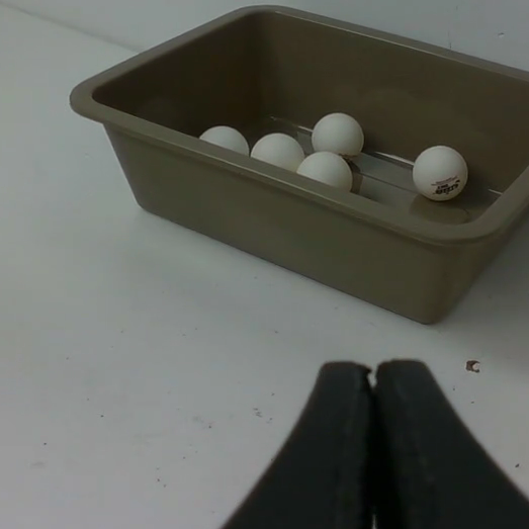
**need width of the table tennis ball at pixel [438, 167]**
3.9 cm.

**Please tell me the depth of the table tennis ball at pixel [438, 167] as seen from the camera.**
66.0 cm.

